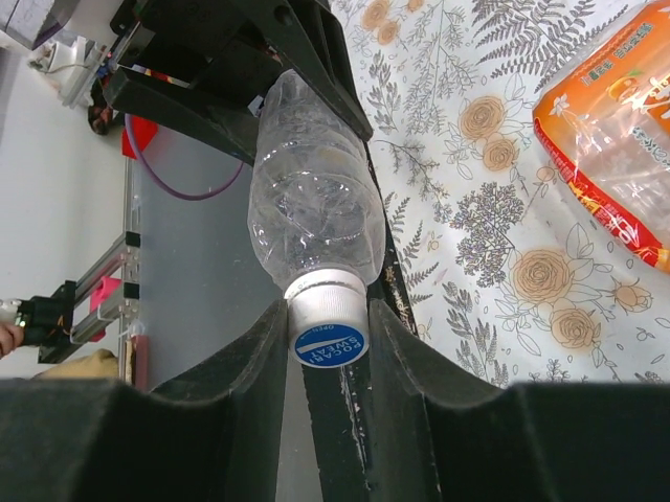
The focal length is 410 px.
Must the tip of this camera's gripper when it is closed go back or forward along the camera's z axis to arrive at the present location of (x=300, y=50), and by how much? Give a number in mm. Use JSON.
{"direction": "forward", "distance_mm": 60}

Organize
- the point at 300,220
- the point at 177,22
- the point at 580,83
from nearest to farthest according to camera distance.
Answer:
the point at 300,220
the point at 177,22
the point at 580,83

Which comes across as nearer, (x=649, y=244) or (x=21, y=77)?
(x=649, y=244)

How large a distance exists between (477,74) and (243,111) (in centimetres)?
21.9

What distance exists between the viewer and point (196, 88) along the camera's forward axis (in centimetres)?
24.5

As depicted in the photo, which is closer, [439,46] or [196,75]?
[196,75]

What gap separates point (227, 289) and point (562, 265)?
0.41 meters

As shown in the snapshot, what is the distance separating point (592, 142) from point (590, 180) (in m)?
0.02

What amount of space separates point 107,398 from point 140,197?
89.8 centimetres

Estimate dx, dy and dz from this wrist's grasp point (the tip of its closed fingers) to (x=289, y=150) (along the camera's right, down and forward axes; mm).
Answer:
(-20, -68, 41)

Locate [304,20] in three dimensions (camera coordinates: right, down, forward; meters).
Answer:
(-0.018, -0.132, 0.229)

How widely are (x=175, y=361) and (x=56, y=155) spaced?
2.27 metres

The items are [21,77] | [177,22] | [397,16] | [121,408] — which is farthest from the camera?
[21,77]

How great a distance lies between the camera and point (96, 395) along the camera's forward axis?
33 mm

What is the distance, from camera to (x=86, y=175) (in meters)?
2.38

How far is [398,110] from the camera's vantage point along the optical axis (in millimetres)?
417

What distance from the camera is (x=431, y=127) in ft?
1.26

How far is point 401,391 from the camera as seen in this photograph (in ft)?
0.23

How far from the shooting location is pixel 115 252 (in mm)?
812

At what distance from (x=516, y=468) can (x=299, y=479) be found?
42.4 centimetres

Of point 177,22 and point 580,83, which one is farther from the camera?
point 580,83

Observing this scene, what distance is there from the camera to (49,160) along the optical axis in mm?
2258

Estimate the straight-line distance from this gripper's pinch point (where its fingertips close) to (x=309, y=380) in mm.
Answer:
293

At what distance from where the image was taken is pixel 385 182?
0.41 meters

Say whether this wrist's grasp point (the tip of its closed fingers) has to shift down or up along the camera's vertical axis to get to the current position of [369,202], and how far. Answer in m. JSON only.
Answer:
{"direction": "up", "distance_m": 0.041}

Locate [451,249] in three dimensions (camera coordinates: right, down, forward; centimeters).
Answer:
(9.8, -0.5, 34.5)

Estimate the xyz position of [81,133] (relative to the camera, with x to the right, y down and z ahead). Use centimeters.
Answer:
(-153.1, -73.7, 245.1)
